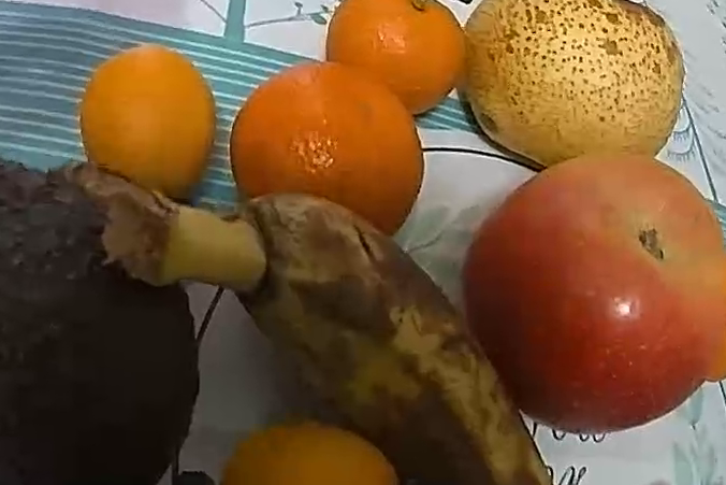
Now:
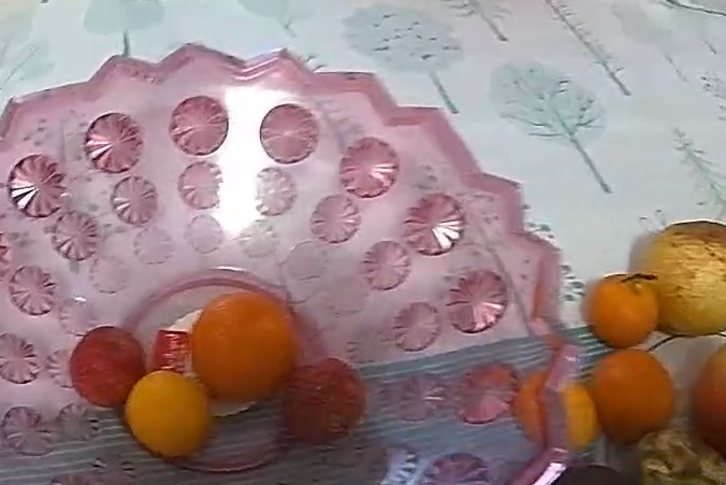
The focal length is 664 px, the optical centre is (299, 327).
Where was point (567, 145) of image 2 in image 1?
out of view
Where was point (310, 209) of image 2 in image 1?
out of view
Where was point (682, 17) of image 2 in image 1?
out of view
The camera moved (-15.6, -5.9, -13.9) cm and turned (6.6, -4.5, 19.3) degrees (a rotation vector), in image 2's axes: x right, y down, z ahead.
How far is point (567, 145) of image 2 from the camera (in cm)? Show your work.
Same point in image 1: out of view, so can't triangulate
Depth: about 40.8 cm
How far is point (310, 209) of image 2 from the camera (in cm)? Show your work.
Same point in image 1: out of view, so can't triangulate
Depth: about 32.0 cm
